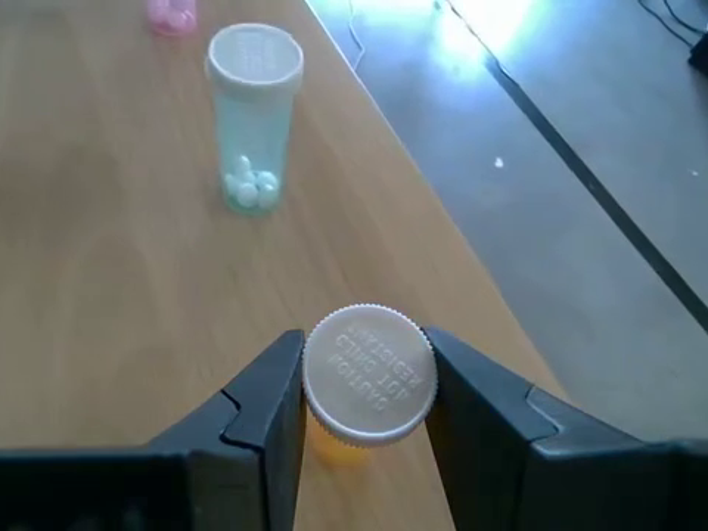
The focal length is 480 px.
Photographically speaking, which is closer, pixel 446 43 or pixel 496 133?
pixel 496 133

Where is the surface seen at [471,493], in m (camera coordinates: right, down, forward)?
(0.019, 0.037, 0.078)

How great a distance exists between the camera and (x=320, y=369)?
0.299 feet

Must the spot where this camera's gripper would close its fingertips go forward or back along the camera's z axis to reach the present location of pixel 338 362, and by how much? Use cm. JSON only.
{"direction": "back", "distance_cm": 1.7}

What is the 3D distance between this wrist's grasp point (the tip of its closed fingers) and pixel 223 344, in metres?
0.060

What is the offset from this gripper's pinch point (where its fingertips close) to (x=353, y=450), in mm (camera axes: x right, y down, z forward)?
(-4, 36, 32)

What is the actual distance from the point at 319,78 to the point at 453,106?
1663 millimetres

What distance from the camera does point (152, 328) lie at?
0.481ft

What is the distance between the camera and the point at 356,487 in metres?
0.137

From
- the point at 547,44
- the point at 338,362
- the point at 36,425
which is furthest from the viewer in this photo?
the point at 547,44

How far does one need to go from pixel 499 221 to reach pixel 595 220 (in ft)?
1.134

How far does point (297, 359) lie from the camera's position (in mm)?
87

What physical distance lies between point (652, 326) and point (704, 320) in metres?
0.193

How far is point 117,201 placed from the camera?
6.50 inches

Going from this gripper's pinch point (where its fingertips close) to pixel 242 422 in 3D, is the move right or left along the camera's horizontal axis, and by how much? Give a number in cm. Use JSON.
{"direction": "left", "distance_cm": 1.8}

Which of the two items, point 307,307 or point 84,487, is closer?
point 84,487

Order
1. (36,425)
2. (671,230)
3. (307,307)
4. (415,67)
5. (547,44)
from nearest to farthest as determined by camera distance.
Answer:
(36,425)
(307,307)
(671,230)
(415,67)
(547,44)

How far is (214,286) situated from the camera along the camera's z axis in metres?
0.158

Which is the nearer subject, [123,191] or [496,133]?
[123,191]

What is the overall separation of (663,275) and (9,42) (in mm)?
1772

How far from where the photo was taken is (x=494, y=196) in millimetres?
1580

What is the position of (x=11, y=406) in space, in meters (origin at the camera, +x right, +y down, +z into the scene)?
(-0.097, 0.040, 0.128)

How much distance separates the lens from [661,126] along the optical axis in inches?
76.14

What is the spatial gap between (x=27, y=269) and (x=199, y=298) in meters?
0.057

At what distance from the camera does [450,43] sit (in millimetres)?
1951

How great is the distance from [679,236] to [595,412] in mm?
764

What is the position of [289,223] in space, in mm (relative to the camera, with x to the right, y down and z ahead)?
(-24, -16, 176)
